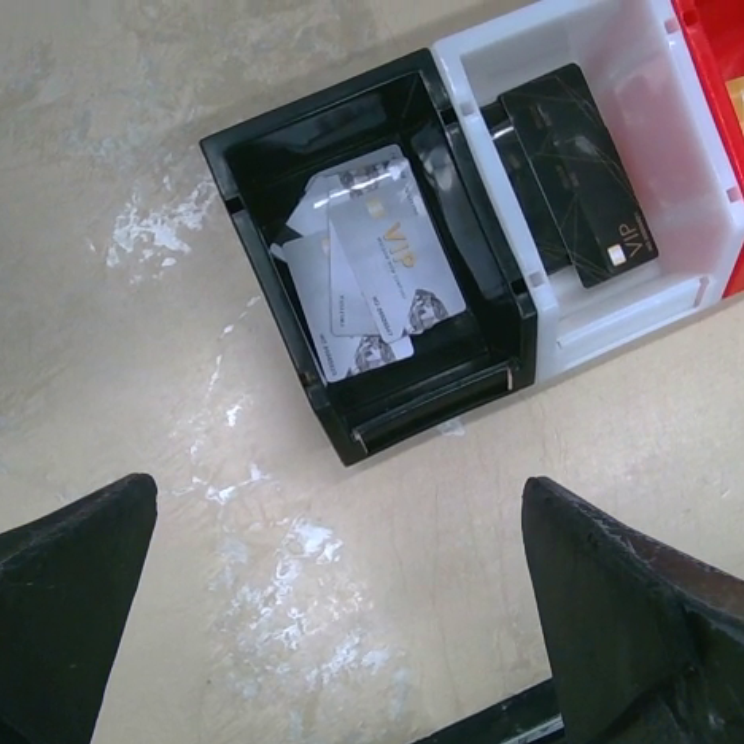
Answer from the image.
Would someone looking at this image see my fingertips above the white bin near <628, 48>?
no
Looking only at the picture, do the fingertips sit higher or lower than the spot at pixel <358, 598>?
higher
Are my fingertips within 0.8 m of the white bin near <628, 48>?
yes
